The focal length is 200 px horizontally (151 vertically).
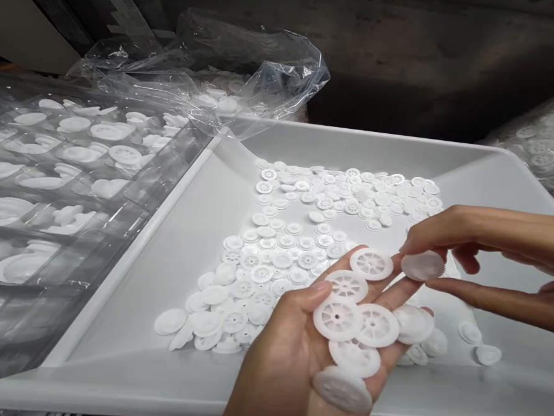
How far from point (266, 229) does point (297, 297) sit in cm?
19.2

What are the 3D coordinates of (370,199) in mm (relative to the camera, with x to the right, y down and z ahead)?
(165, -20, 334)

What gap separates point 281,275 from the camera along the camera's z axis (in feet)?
0.818

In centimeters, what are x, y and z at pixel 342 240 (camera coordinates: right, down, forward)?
(9.7, 6.4, 28.2)

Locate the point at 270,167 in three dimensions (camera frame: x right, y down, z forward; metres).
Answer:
(-0.009, -0.099, 0.379)

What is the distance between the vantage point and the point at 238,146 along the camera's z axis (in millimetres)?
358

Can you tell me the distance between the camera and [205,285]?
238mm

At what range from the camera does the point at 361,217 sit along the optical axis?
31.3 centimetres

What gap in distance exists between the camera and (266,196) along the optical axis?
0.338 meters

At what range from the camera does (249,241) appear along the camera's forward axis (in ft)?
0.941

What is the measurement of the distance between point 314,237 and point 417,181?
25.7cm

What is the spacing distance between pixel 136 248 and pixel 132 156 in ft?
0.455

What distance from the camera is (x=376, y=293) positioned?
0.402 ft

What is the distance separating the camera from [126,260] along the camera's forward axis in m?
0.198

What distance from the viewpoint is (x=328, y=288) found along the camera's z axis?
0.371ft
